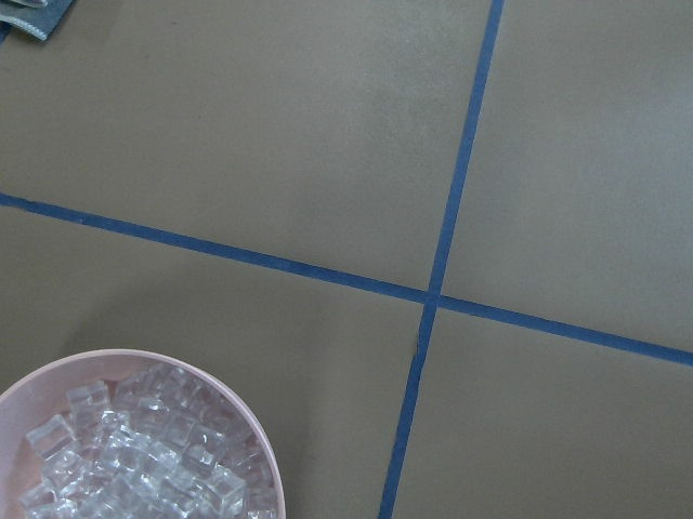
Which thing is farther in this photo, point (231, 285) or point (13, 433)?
point (231, 285)

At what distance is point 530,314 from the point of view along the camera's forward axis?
1.295 feet

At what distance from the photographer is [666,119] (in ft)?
1.35

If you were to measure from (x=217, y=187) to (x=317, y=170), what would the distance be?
8.3 centimetres

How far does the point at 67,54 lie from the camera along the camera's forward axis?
42.4cm

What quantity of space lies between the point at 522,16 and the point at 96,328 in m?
0.43

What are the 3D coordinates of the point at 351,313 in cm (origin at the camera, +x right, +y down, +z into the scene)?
(0.3, 4.4, 39.6)

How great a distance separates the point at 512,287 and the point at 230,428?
23.7 centimetres

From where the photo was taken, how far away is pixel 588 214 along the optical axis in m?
0.40

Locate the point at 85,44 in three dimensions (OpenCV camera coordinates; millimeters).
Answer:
(-223, -182, 424)

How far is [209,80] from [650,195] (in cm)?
37.4

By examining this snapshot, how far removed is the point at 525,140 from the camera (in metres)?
0.41

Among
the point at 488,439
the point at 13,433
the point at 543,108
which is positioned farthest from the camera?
the point at 543,108

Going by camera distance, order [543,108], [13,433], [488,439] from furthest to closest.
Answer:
1. [543,108]
2. [488,439]
3. [13,433]

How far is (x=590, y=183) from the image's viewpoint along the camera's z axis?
40.6 cm

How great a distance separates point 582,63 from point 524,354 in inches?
9.72

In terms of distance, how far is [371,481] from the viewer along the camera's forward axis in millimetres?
381

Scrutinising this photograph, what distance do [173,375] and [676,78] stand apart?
0.46 meters

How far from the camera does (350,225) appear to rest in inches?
15.91

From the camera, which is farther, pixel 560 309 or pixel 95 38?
pixel 95 38

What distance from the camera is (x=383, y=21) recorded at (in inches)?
16.69

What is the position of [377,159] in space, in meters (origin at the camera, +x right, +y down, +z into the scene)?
(0.024, -0.081, 0.410)
